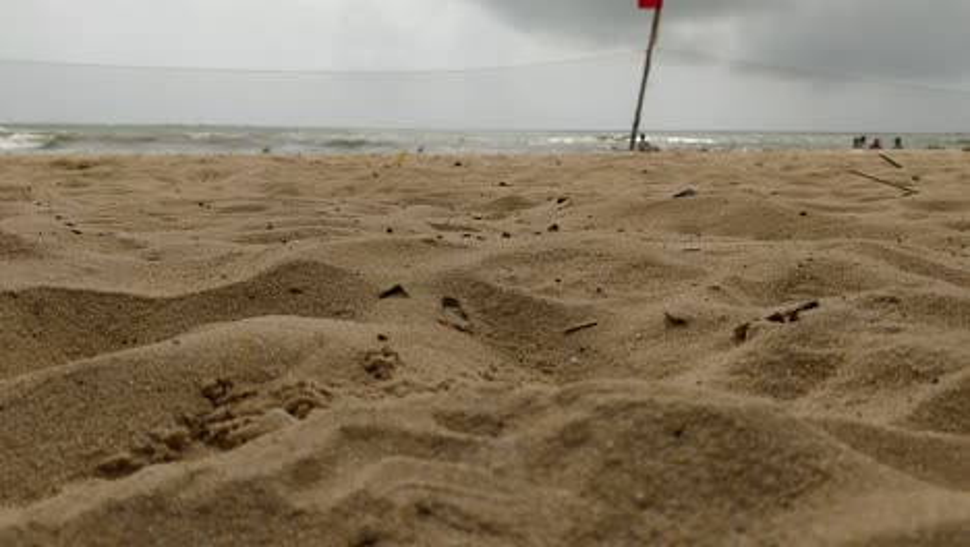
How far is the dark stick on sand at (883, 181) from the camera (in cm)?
367.8
